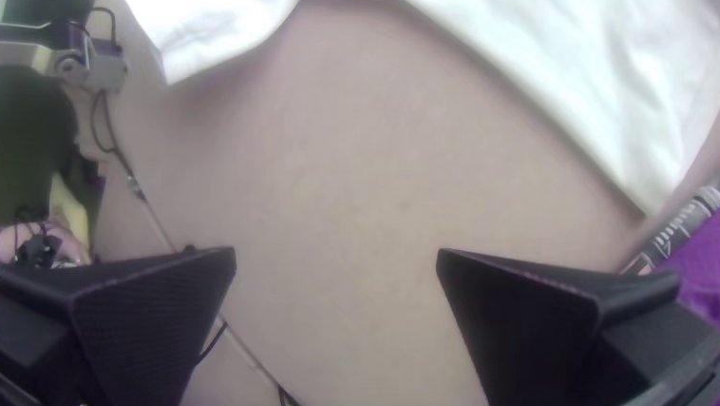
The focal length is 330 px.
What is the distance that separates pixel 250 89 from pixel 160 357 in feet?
0.859

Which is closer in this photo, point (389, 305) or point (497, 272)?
point (497, 272)

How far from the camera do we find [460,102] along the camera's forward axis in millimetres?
209

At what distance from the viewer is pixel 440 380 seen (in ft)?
0.818

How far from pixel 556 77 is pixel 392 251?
17.2 cm

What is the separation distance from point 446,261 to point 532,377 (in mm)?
50

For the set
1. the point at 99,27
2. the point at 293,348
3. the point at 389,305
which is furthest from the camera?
the point at 99,27

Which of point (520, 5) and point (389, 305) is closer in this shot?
point (520, 5)

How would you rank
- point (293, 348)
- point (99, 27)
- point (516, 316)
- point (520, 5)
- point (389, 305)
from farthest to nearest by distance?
point (99, 27) > point (293, 348) > point (389, 305) > point (520, 5) > point (516, 316)

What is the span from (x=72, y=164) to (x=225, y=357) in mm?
1832

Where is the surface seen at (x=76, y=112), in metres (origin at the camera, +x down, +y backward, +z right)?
(-0.206, -0.557, -0.701)

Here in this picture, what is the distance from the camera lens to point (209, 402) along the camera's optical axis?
1.381ft

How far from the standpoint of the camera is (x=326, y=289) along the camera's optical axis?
0.278 meters

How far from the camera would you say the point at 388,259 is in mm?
249

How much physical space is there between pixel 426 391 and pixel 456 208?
0.169m

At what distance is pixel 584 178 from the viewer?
18.3cm

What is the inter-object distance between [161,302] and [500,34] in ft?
0.748

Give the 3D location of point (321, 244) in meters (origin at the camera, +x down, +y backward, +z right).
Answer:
(0.035, -0.271, -0.032)

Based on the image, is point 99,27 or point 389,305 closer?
point 389,305

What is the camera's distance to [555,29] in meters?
0.168

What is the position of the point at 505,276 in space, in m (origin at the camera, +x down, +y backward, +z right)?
(0.018, -0.071, 0.035)

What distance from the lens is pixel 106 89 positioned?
398 millimetres

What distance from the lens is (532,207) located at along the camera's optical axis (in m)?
0.201
